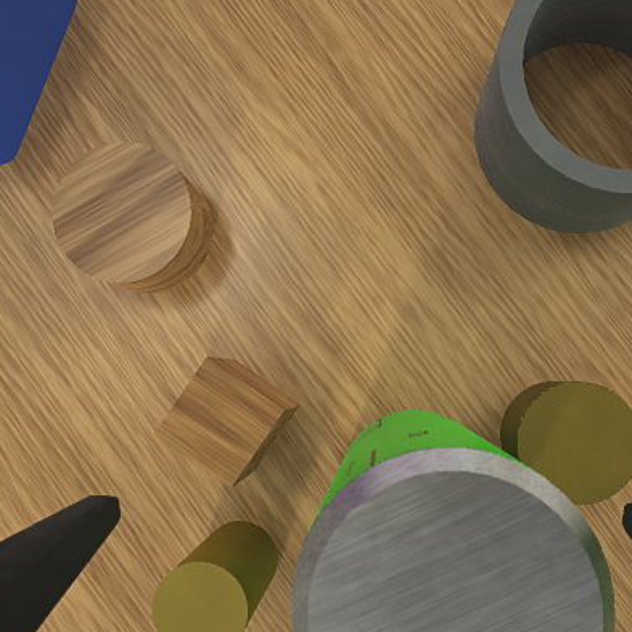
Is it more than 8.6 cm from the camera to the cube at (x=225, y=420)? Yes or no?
Yes
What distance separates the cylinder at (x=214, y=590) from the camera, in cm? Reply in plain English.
The range from the camera to the cylinder at (x=214, y=590) is 16.9 cm.
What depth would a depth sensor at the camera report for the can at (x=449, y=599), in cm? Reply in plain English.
From the viewpoint of this photo, the can at (x=449, y=599) is 9.1 cm away.
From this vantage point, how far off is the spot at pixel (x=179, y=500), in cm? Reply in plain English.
Seen from the camera, the spot at pixel (x=179, y=500) lies at a depth of 22.4 cm.
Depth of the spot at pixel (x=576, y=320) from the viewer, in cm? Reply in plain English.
From the lens, the spot at pixel (x=576, y=320) is about 21.0 cm away.
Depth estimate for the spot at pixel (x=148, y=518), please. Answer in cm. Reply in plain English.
The spot at pixel (x=148, y=518) lies at roughly 22.5 cm from the camera.
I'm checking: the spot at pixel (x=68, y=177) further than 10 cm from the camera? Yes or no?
Yes
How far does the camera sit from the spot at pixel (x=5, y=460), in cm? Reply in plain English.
The distance between the lens and the spot at pixel (x=5, y=460) is 23.7 cm.
